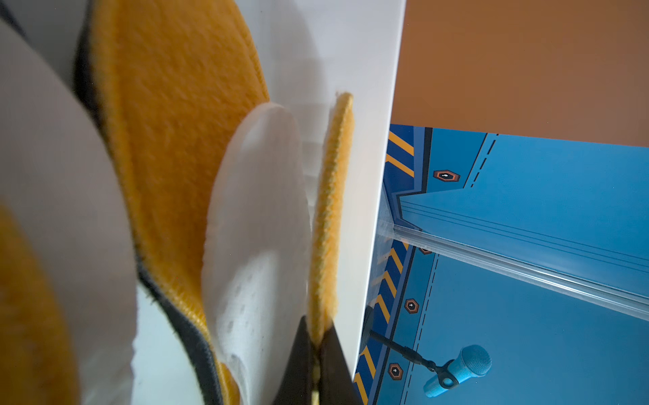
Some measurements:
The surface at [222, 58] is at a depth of 3.1 inches.
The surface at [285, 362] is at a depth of 4.1 inches.
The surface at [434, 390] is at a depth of 21.4 inches.
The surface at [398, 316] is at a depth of 30.6 inches.
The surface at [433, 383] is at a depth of 21.3 inches.
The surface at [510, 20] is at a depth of 7.0 inches.
